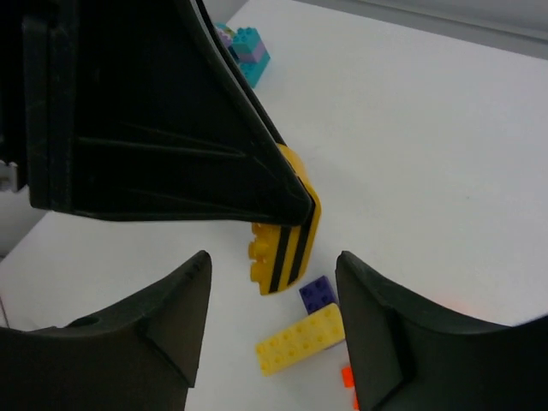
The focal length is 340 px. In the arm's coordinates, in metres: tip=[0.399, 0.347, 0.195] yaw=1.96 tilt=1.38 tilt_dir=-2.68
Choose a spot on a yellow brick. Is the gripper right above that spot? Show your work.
Yellow brick: pixel (320, 330)
Going straight down, the gripper lands at: (273, 260)
Error right in the image ≈ -0.030 m, ignoring height (the point only appears right of the landing spot because of the viewpoint)
Error up in the image ≈ 0.003 m
Image right, in the arm's axes = (cos(yaw), sin(yaw)) = (cos(1.96), sin(1.96)) = (-0.379, 0.925)
Image up, in the arm's axes = (-sin(yaw), cos(yaw)) = (-0.925, -0.379)
Move = error right * image right + error up * image up = -0.030 * (-0.379, 0.925) + 0.003 * (-0.925, -0.379) = (0.009, -0.029) m
Target = tip + move = (0.399, 0.347) + (0.009, -0.029) = (0.408, 0.318) m
Length of the move = sqrt(0.009^2 + (-0.029)^2) = 0.030 m
Lined up (within 0.02 m)? 0.030 >= 0.02, so no
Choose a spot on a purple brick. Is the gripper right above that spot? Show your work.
Purple brick: pixel (317, 294)
Going straight down, the gripper lands at: (273, 260)
Error right in the image ≈ -0.032 m, ignoring height (the point only appears right of the landing spot because of the viewpoint)
Error up in the image ≈ 0.037 m, ignoring height (the point only appears below the landing spot because of the viewpoint)
Image right, in the arm's axes = (cos(yaw), sin(yaw)) = (cos(1.96), sin(1.96)) = (-0.379, 0.925)
Image up, in the arm's axes = (-sin(yaw), cos(yaw)) = (-0.925, -0.379)
Move = error right * image right + error up * image up = -0.032 * (-0.379, 0.925) + 0.037 * (-0.925, -0.379) = (-0.022, -0.044) m
Target = tip + move = (0.399, 0.347) + (-0.022, -0.044) = (0.377, 0.303) m
Length of the move = sqrt((-0.022)^2 + (-0.044)^2) = 0.049 m
Lined up (within 0.02 m)? 0.049 >= 0.02, so no
